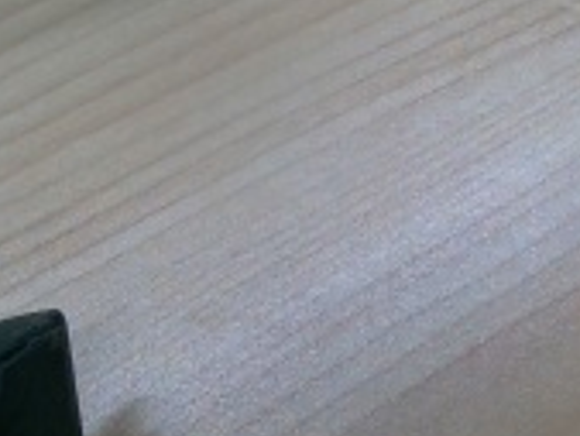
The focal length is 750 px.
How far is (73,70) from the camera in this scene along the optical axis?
134 mm

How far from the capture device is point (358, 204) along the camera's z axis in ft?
0.377

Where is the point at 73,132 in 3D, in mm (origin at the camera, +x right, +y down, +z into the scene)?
(-34, -13, 127)

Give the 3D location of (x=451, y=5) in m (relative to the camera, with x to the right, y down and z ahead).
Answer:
(0.029, -0.038, 0.136)

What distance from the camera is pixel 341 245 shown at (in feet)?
0.365

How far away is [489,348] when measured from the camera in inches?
3.94

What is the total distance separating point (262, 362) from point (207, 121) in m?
0.043

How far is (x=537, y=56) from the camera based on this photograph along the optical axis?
5.02 inches

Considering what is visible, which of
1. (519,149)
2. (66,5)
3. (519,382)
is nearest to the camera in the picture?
(519,382)

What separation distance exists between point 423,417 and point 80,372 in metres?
0.047

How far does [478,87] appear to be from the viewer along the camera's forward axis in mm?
125

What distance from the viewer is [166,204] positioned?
118 millimetres

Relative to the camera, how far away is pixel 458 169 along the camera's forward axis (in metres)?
0.117

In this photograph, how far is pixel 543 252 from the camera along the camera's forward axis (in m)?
0.107

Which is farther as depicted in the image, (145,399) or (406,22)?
(406,22)

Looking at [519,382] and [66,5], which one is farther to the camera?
[66,5]

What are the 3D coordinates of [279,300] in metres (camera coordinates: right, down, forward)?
(-0.001, 0.012, 0.107)

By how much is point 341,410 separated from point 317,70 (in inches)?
2.36

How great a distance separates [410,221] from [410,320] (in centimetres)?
1.7

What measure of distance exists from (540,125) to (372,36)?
0.110 ft

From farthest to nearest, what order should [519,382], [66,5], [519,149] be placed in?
1. [66,5]
2. [519,149]
3. [519,382]
